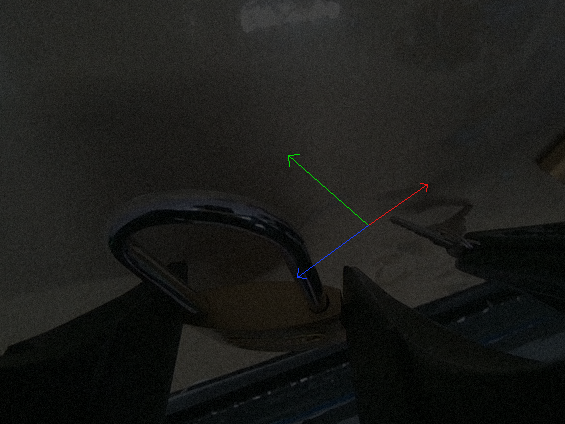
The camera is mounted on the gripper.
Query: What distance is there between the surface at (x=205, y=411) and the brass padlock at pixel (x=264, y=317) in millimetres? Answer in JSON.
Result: {"estimate_mm": 166}
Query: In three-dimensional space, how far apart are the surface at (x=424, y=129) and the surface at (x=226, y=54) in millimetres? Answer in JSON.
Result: {"estimate_mm": 86}
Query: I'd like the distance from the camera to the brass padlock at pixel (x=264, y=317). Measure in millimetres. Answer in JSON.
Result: {"estimate_mm": 124}
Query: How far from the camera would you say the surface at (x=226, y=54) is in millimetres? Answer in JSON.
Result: {"estimate_mm": 106}
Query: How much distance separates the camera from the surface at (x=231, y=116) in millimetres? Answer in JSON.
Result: {"estimate_mm": 119}
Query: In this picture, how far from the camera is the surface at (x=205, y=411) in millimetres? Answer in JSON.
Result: {"estimate_mm": 252}
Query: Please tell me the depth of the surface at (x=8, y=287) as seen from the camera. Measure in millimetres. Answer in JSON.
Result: {"estimate_mm": 133}
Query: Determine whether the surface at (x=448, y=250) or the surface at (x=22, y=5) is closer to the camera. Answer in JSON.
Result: {"estimate": "surface at (x=22, y=5)"}
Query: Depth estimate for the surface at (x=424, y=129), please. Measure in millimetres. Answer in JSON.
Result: {"estimate_mm": 152}
